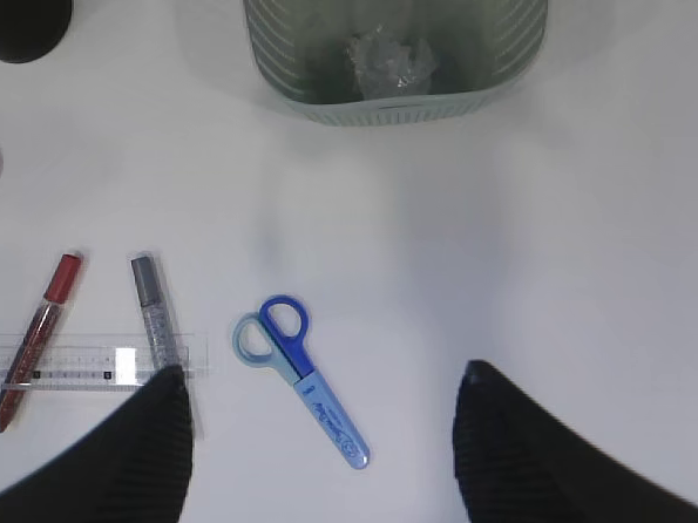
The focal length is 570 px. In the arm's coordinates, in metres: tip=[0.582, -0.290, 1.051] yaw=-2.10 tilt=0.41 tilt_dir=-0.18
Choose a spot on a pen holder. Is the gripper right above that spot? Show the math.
Pen holder: at (13, 29)
Spot straight below the gripper: (370, 280)
Offset right in the picture ≈ -0.227 m
Offset up in the picture ≈ 0.163 m
Picture right, in the arm's axes = (cos(yaw), sin(yaw)) = (cos(-2.10), sin(-2.10)) = (-0.505, -0.863)
Picture up, in the arm's axes = (-sin(yaw), cos(yaw)) = (0.863, -0.505)
Move = offset right × picture right + offset up × picture up = -0.227 × (-0.505, -0.863) + 0.163 × (0.863, -0.505) = (0.255, 0.114) m
New position = tip + move = (0.582, -0.290) + (0.255, 0.114) = (0.837, -0.176) m
Distance to move = √(0.255² + 0.114²) = 0.279 m
Lined up (within 0.02 m)? 0.279 ≥ 0.02, so no
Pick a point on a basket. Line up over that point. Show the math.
Basket: at (490, 40)
Spot straight below the gripper: (370, 280)
Offset right in the picture ≈ 0.075 m
Offset up in the picture ≈ 0.151 m
Picture right, in the arm's axes = (cos(yaw), sin(yaw)) = (cos(-2.10), sin(-2.10)) = (-0.505, -0.863)
Picture up, in the arm's axes = (-sin(yaw), cos(yaw)) = (0.863, -0.505)
Move = offset right × picture right + offset up × picture up = 0.075 × (-0.505, -0.863) + 0.151 × (0.863, -0.505) = (0.092, -0.141) m
New position = tip + move = (0.582, -0.290) + (0.092, -0.141) = (0.674, -0.431) m
Distance to move = √(0.092² + (-0.141)²) = 0.168 m
Lined up before the move (within 0.02 m)? 0.168 ≥ 0.02, so no
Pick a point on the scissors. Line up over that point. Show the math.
Scissors: at (287, 357)
Spot straight below the gripper: (370, 280)
Offset right in the picture ≈ -0.054 m
Offset up in the picture ≈ -0.050 m
Picture right, in the arm's axes = (cos(yaw), sin(yaw)) = (cos(-2.10), sin(-2.10)) = (-0.505, -0.863)
Picture up, in the arm's axes = (-sin(yaw), cos(yaw)) = (0.863, -0.505)
Move = offset right × picture right + offset up × picture up = -0.054 × (-0.505, -0.863) + (-0.050) × (0.863, -0.505) = (-0.016, 0.072) m
New position = tip + move = (0.582, -0.290) + (-0.016, 0.072) = (0.566, -0.218) m
Distance to move = √((-0.016)² + 0.072²) = 0.074 m
Lined up before the move (within 0.02 m)? 0.074 ≥ 0.02, so no
